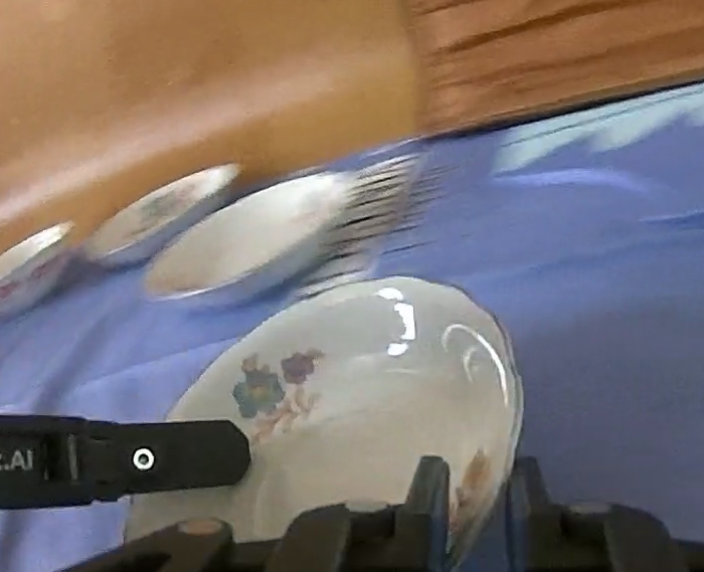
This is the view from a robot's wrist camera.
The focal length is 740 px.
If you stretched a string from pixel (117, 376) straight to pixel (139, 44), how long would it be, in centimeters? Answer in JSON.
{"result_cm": 32.2}

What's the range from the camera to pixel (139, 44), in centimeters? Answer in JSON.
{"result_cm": 57.5}

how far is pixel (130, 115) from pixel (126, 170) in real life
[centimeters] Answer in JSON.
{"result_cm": 4.9}

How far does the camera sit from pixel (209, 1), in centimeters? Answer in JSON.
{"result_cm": 54.1}

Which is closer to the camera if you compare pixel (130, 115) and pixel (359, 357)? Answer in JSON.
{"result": "pixel (359, 357)"}

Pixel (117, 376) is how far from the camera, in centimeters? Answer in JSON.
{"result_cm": 36.7}

